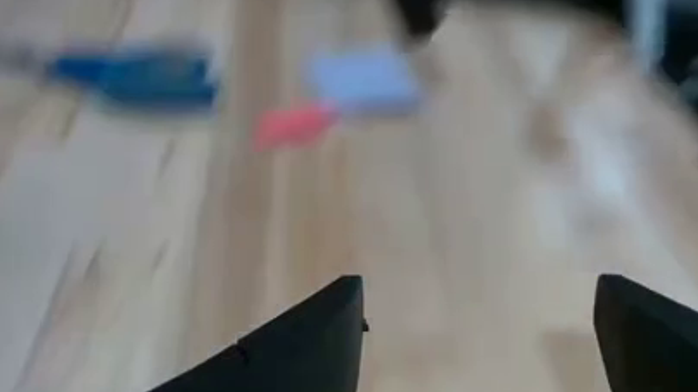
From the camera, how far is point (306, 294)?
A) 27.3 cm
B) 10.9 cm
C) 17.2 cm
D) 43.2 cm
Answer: A
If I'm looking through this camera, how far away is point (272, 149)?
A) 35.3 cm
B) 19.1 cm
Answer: A
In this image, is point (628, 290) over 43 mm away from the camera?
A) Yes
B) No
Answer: A
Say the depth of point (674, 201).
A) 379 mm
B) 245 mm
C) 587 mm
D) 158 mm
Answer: A
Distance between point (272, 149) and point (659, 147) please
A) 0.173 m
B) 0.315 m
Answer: B
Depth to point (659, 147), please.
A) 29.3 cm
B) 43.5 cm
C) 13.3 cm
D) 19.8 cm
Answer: B
